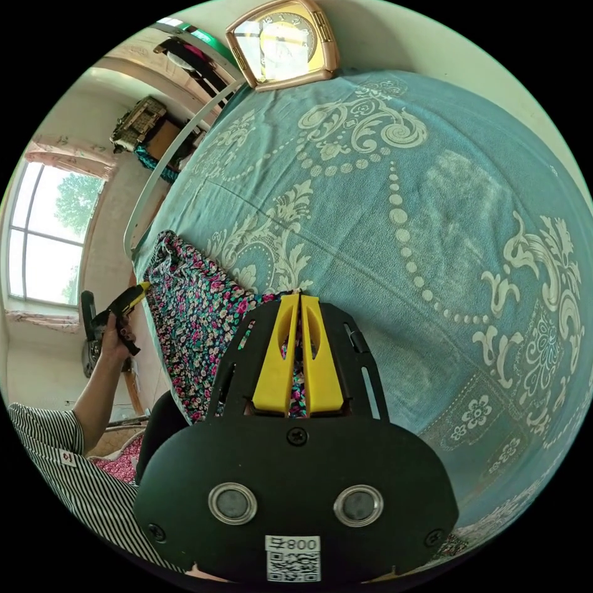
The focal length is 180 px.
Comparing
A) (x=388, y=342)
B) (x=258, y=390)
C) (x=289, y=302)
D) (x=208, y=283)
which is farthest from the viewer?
(x=208, y=283)

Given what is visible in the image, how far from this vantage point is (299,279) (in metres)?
0.204

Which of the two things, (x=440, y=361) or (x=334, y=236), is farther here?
(x=334, y=236)

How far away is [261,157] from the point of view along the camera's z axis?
0.273 m

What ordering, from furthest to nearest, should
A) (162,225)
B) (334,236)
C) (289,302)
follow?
(162,225) > (334,236) > (289,302)

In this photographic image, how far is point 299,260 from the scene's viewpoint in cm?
20.8

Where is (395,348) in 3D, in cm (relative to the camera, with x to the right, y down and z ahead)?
(9.5, 4.9, 14.7)

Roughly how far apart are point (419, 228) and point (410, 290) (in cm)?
6.7

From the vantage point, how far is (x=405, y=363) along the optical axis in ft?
0.463

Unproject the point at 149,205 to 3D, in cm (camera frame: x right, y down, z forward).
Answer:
(-215.7, -136.8, 183.4)

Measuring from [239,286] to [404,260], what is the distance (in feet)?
0.668

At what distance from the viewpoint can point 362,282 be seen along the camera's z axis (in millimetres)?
171

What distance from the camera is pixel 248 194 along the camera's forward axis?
26.9 cm

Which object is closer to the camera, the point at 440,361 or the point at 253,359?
the point at 253,359

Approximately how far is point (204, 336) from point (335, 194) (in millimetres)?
284

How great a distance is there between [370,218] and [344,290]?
0.087 metres

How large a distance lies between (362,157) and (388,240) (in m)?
0.131

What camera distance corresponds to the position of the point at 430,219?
14.3 cm

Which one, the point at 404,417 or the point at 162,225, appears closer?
the point at 404,417

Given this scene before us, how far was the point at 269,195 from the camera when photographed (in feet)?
0.808

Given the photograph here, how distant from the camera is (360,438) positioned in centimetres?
4.2

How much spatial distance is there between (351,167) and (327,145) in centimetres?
6.9

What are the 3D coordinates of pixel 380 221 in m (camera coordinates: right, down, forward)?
(0.091, -0.082, 0.169)
